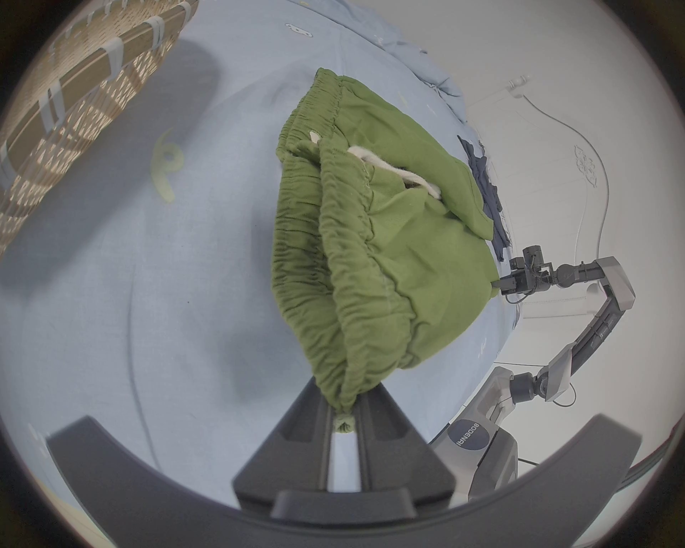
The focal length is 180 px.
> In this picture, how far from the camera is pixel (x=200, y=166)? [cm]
8.8 centimetres
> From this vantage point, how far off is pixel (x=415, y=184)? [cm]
14.9 centimetres
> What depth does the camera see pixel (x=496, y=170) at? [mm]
773 millimetres
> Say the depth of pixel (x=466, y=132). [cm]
67.2 centimetres
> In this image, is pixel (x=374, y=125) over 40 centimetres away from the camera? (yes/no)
no
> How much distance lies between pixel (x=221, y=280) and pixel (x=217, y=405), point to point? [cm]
7.3 centimetres
